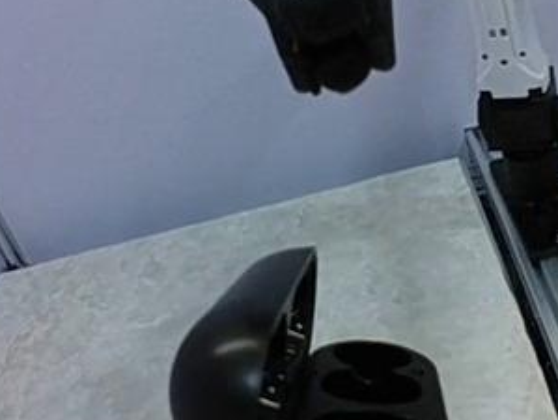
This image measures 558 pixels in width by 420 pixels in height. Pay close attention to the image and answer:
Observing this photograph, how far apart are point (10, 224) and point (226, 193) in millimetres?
371

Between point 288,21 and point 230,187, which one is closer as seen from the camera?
point 288,21

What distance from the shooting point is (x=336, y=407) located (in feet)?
0.30

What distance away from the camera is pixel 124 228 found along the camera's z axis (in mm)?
949

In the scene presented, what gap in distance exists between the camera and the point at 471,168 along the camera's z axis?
798mm

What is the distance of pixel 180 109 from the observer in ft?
2.77

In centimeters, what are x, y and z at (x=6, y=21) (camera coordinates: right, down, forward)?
(-38.3, -25.5, 80.3)

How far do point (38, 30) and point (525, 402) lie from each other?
743 mm

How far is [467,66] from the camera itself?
0.78 metres

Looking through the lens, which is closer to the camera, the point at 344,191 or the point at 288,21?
the point at 288,21

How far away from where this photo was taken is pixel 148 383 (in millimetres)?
598

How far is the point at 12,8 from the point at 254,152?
1.297 ft

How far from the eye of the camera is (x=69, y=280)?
32.84 inches

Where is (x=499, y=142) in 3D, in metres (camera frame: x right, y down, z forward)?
(0.207, -0.063, 0.571)

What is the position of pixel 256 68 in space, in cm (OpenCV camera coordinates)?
(-3.0, -18.2, 80.6)

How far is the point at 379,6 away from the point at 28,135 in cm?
87.1

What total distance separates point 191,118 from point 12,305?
0.36 meters

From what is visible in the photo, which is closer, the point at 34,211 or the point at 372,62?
the point at 372,62

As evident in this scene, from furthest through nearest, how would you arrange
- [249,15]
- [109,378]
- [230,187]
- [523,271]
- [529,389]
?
1. [230,187]
2. [249,15]
3. [109,378]
4. [523,271]
5. [529,389]

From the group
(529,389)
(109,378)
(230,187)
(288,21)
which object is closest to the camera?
(288,21)

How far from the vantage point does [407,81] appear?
795 mm

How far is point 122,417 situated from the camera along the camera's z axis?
0.56 metres

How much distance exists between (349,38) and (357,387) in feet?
0.20
